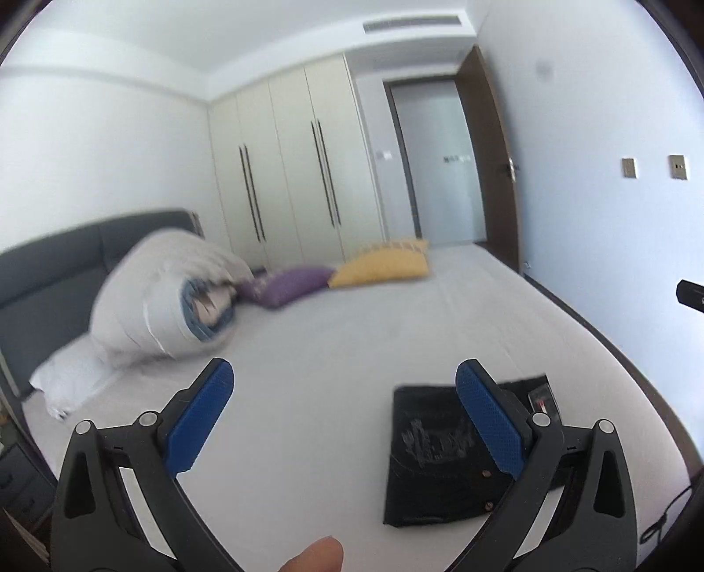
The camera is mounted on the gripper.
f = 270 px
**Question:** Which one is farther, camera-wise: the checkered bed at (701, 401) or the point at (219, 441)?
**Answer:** This photo doesn't show any checkered bed.

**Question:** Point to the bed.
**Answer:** (335, 352)

